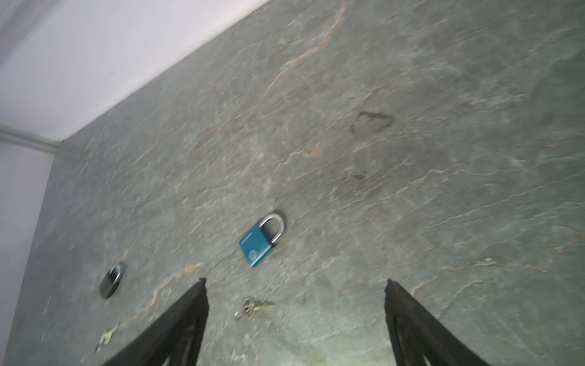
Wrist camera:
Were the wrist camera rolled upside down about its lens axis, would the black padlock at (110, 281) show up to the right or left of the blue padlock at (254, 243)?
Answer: Right
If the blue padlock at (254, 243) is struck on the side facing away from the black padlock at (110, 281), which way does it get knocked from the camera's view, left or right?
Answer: Left
